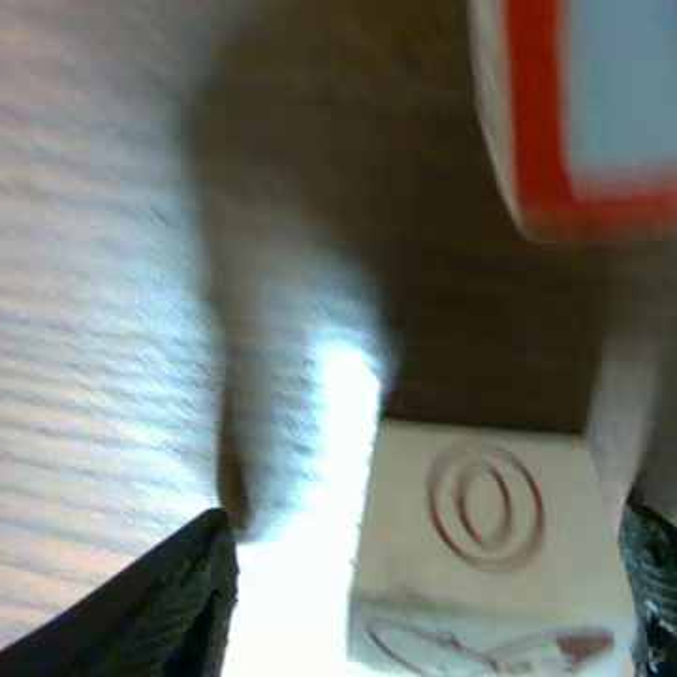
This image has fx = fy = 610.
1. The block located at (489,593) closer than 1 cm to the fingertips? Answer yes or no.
No
